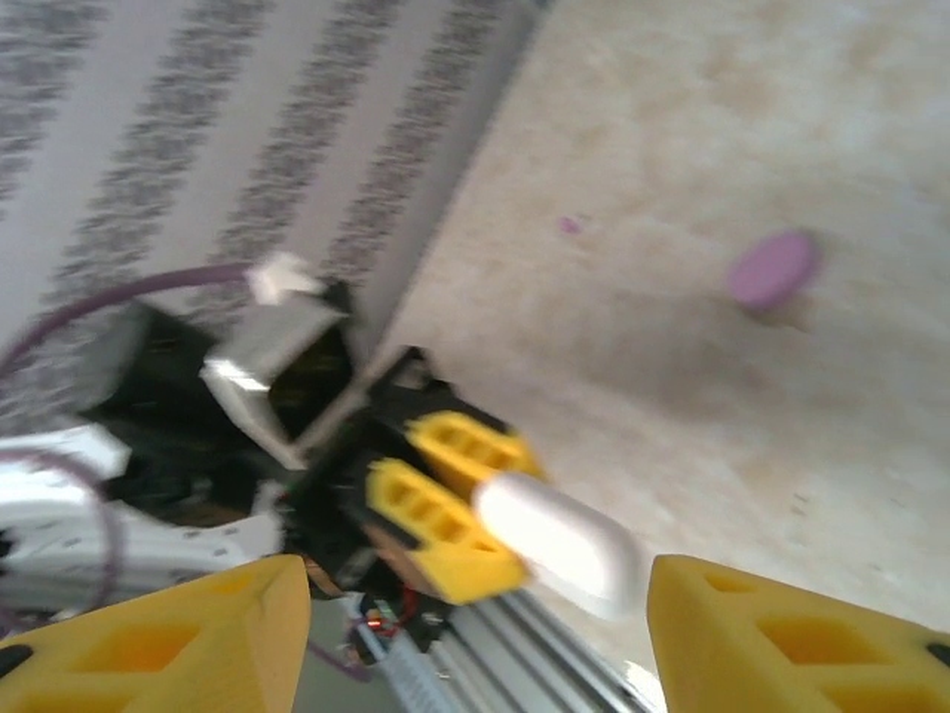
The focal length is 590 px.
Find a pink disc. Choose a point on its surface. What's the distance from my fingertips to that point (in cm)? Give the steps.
Where the fingertips would meet: at (479, 583), depth ≈ 9.3 cm
Pink disc: at (780, 266), depth ≈ 39.6 cm
Forward = object depth − fingertip depth = 39.6 − 9.3 = 30.3 cm
Right of the fingertips ≈ 20.7 cm
Down from the fingertips ≈ -10.1 cm
Straight-line distance = √(forward² + right² + down²) = √(30.3² + 20.7² + (-10.1)²) = 38.1 cm
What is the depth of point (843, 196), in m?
0.41
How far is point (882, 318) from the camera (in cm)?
35.9
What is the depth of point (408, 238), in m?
0.87
